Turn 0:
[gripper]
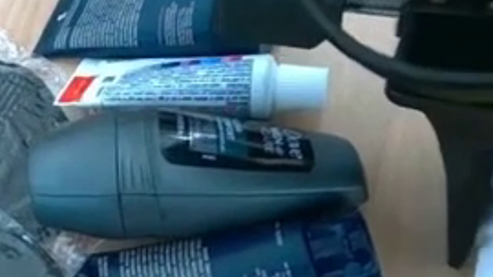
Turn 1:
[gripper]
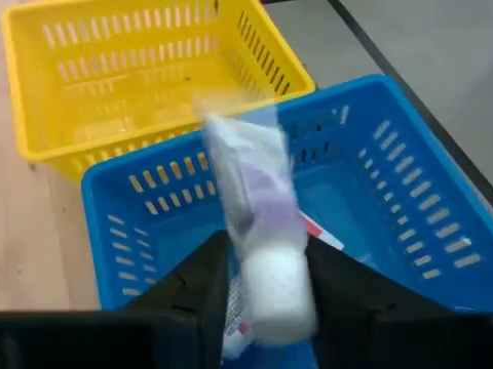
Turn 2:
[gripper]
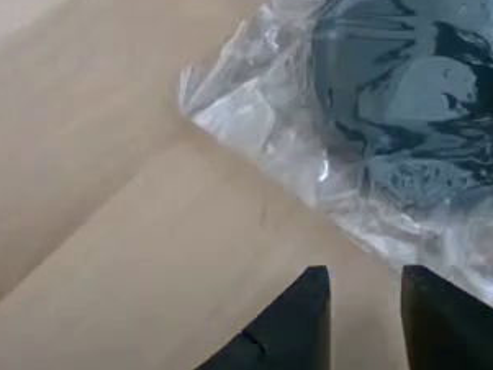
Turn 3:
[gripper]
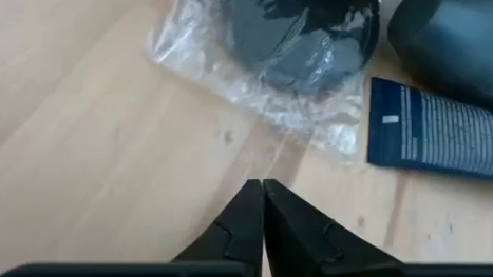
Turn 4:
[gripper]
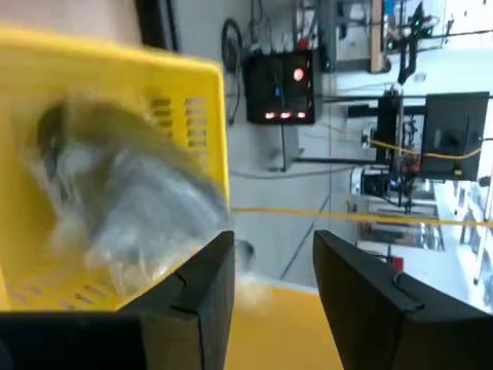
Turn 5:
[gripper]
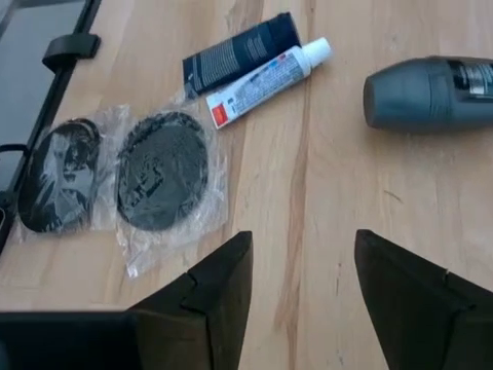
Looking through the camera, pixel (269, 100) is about 10.1 inches away.
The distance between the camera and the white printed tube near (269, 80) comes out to 9.6 inches.
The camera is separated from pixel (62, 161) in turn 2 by 4.7 inches.
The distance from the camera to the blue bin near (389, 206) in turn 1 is 7.2 inches.
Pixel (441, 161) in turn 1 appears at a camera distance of 5.8 inches.
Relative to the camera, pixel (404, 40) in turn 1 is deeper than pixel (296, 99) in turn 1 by 64.5 inches.
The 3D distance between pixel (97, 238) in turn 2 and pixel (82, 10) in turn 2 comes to 2.5 inches.
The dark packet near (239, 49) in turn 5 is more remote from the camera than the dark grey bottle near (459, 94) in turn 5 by 3.2 inches.
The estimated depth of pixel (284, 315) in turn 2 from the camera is 3.1 inches.
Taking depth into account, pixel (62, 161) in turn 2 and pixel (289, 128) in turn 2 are 2.0 inches apart.
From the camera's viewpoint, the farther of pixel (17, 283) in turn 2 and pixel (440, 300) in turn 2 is pixel (17, 283) in turn 2.
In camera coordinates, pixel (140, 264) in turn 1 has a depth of 6.3 inches.
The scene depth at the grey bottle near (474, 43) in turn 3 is 5.9 inches.
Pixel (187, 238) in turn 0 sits 7.7 inches from the camera.
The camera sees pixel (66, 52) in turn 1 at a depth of 8.4 inches.
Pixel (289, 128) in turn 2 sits 5.1 inches from the camera.
